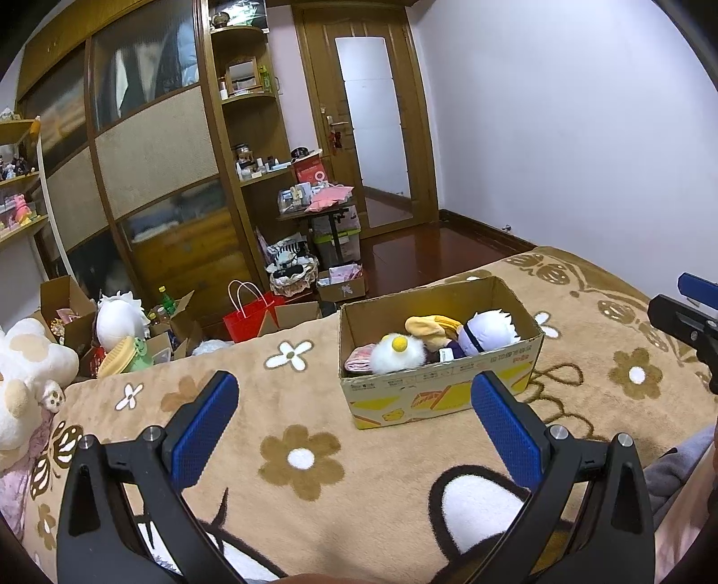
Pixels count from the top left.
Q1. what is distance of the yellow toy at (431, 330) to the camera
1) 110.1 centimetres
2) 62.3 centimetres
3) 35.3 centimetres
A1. 3

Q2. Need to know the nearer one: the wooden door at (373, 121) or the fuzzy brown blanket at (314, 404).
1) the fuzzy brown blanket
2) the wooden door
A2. 1

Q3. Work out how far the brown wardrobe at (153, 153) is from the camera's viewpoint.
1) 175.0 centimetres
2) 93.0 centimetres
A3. 2

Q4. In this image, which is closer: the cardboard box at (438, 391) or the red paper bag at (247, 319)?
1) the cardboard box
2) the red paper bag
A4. 1

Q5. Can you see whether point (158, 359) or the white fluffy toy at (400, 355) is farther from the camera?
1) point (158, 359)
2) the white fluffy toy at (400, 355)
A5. 1

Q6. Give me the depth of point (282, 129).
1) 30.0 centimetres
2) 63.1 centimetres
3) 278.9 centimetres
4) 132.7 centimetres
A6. 4

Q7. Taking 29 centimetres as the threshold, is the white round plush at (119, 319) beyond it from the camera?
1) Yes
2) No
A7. 1

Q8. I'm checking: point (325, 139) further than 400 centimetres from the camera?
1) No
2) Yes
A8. 1

